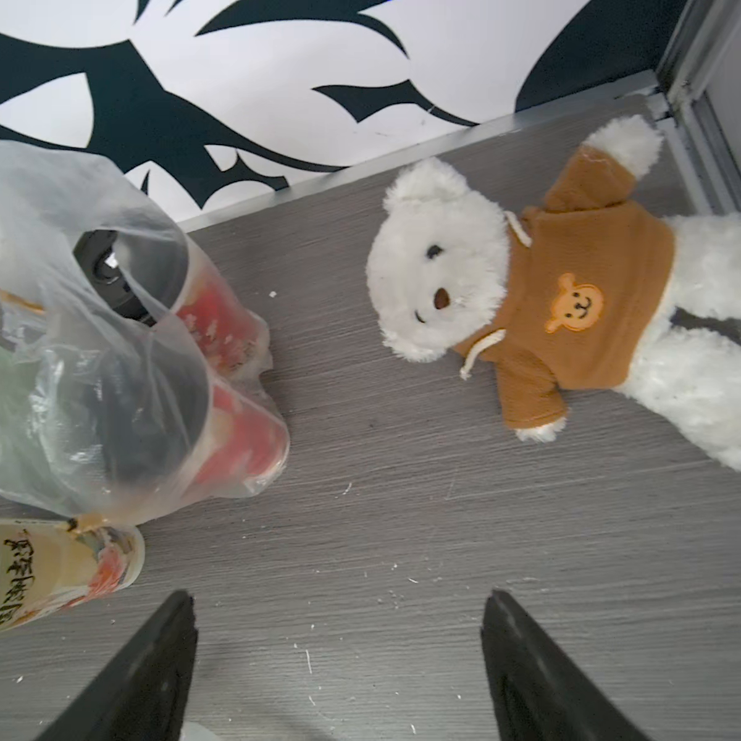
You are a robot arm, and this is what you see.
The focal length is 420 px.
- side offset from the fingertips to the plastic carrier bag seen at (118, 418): Left 105 mm
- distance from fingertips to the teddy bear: 265 mm
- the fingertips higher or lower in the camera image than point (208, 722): Higher
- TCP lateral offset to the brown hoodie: Right 164 mm
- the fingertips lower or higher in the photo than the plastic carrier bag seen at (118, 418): Lower
